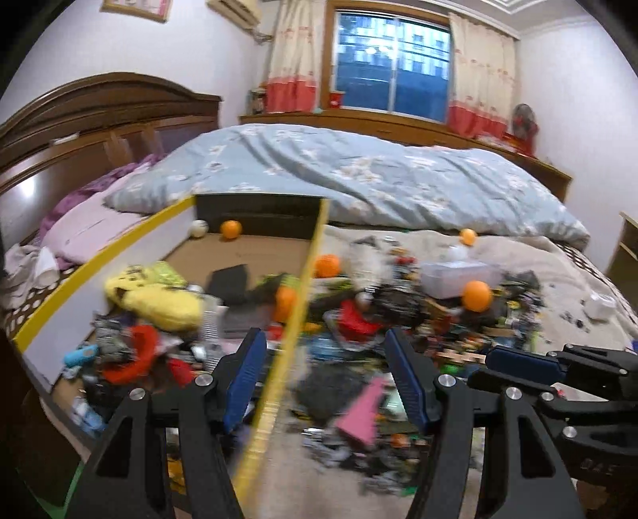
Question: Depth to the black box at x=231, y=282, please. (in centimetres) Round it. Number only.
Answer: 33

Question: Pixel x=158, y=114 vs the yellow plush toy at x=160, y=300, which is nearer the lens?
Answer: yellow plush toy at x=160, y=300

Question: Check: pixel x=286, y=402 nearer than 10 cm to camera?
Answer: No

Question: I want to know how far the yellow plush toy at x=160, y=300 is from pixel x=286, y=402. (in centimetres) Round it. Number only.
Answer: 16

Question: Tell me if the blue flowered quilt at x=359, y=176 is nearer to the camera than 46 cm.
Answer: No

